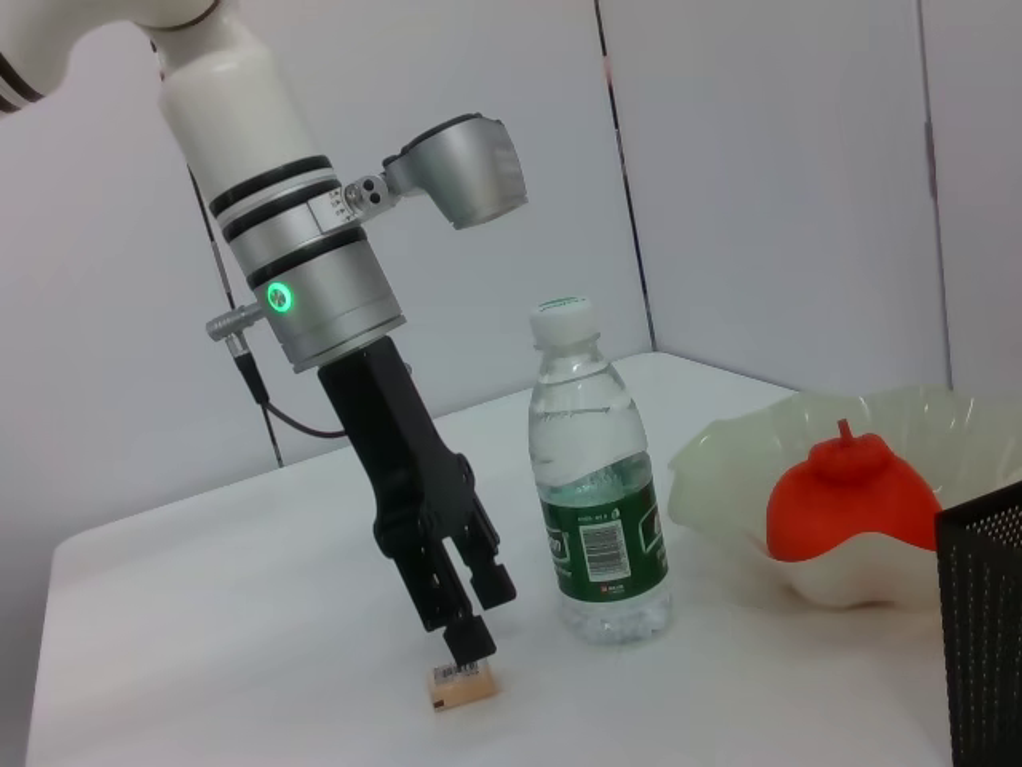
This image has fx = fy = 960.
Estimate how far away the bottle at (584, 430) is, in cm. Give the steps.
Actual size ≈ 18.0 cm
Edges: (559, 299), (626, 641)
Size in the image = √((626 - 559)² + (641 - 299)²) = 349 px
Depth = focal length · actual size / size in the image = 960 · 18.0 / 349 = 49.5 cm
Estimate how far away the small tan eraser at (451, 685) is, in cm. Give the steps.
Actual size ≈ 3.2 cm
Edges: (429, 691), (493, 675)
Size in the image = √((493 - 429)² + (691 - 675)²) = 66 px
Depth = focal length · actual size / size in the image = 960 · 3.2 / 66 = 46.5 cm
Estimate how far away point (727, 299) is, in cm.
87.3
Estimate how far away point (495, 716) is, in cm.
46.8
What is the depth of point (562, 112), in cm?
93.6
